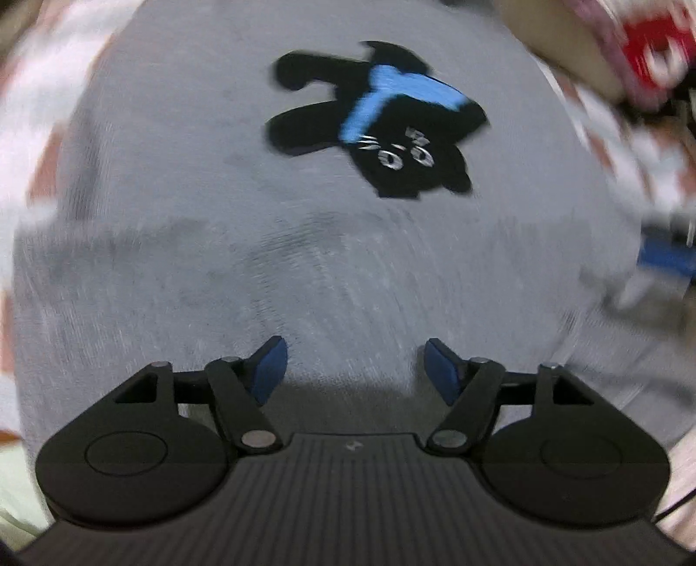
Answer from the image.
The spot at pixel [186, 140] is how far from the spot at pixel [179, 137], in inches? 0.3
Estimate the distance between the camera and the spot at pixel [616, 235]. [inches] 11.0
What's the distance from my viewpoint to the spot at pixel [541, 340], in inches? 8.2
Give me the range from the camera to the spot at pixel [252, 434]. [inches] 2.4
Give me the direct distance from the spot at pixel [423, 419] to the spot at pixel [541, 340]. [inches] 4.4
